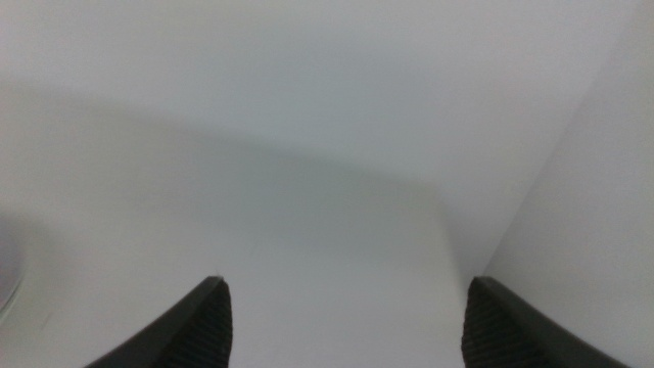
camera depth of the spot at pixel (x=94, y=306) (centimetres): 38.0
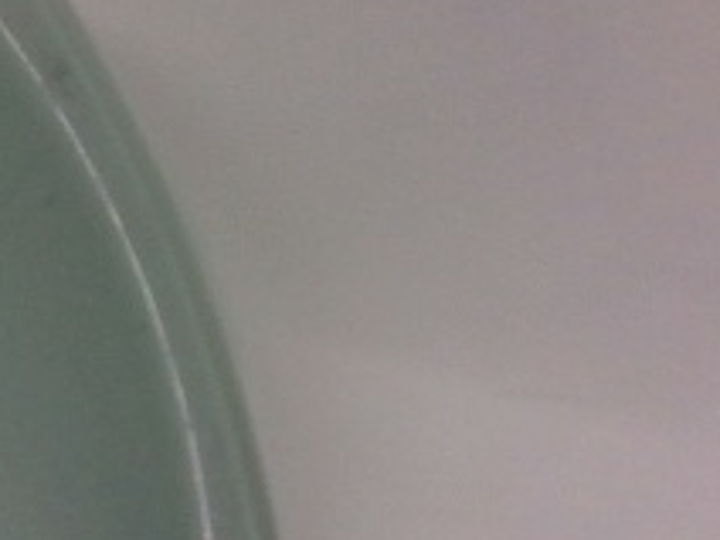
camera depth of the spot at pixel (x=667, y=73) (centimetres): 24.6
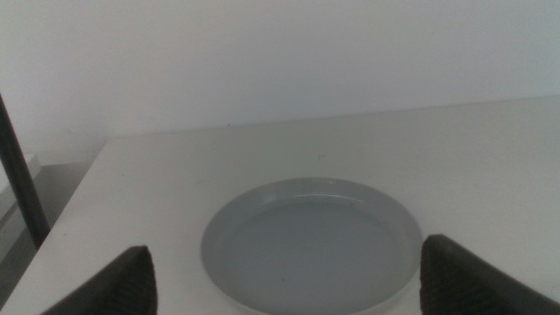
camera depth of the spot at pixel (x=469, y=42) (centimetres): 60.8
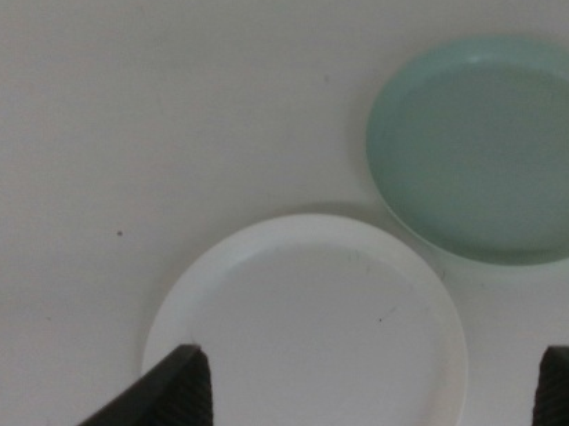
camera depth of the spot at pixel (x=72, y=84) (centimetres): 49.6
